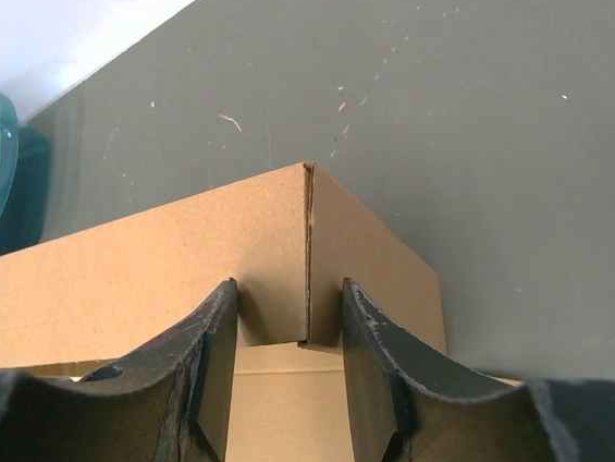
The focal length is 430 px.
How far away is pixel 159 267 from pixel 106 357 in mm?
45

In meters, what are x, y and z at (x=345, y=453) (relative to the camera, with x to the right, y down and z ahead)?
(0.025, 0.148, 0.282)

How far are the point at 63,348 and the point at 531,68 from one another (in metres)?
0.329

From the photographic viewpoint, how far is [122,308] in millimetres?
172

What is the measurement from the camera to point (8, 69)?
1.979 ft

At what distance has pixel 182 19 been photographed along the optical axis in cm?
52.1

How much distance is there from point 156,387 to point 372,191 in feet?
0.921

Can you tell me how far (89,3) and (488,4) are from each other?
0.484 metres

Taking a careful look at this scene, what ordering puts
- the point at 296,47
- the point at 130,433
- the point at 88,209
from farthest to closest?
the point at 88,209, the point at 296,47, the point at 130,433

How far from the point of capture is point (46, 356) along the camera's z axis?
0.626 ft

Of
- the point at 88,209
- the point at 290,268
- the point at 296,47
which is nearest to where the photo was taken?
the point at 290,268

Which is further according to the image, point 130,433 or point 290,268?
point 290,268

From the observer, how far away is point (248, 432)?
12.77 inches

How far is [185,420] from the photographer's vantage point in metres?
0.067

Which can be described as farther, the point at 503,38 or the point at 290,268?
the point at 503,38

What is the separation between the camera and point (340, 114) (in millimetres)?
365

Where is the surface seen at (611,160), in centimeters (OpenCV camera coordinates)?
(18.3, -4.2, 25.6)

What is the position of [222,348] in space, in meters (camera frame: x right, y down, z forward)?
(-0.019, 0.027, 0.097)

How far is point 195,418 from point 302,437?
25.7 centimetres

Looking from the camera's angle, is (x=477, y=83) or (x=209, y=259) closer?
(x=209, y=259)

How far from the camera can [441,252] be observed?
0.958 feet

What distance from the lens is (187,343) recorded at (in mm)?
90

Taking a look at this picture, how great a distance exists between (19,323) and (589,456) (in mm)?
241
